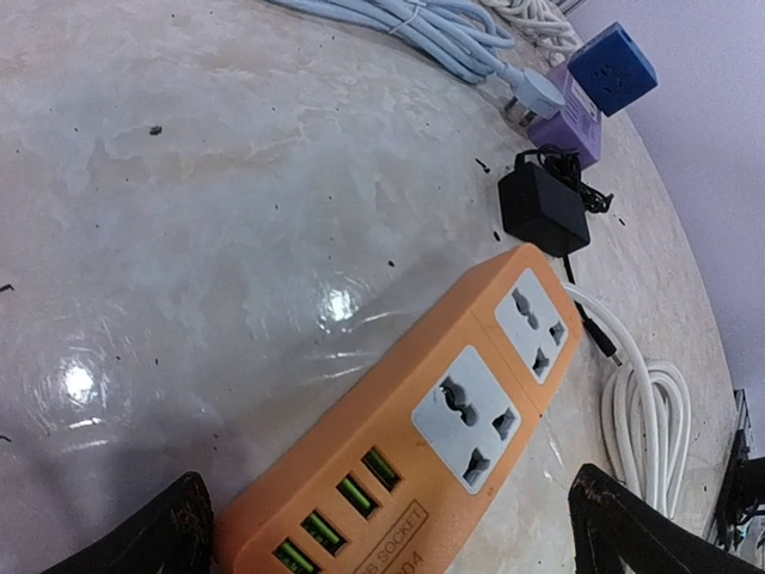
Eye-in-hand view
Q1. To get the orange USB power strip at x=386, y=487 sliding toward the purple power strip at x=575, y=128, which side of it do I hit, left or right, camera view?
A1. left

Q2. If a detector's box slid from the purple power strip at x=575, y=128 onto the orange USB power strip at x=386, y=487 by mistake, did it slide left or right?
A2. left

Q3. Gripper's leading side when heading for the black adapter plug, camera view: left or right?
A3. right

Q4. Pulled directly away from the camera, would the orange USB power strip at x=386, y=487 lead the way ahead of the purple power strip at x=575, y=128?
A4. no

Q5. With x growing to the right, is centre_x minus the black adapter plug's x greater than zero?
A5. no

